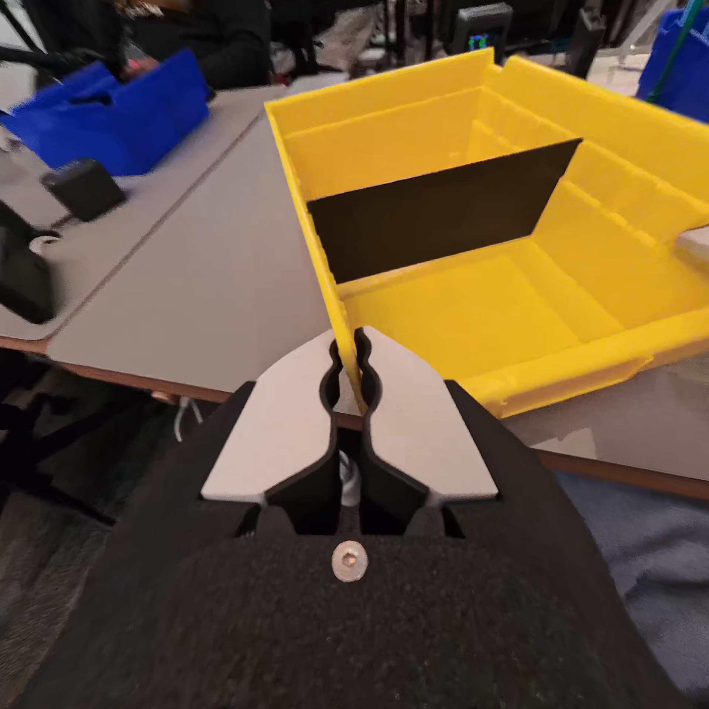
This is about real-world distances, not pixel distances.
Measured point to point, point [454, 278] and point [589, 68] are 50.0 cm apart.
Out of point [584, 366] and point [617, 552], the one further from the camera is point [617, 552].
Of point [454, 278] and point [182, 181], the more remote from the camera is point [182, 181].
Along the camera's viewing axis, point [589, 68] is 45.2 cm out.
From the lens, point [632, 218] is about 18.6 cm away.
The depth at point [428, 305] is 24.1 cm.
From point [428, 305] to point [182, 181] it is 46.9 cm.
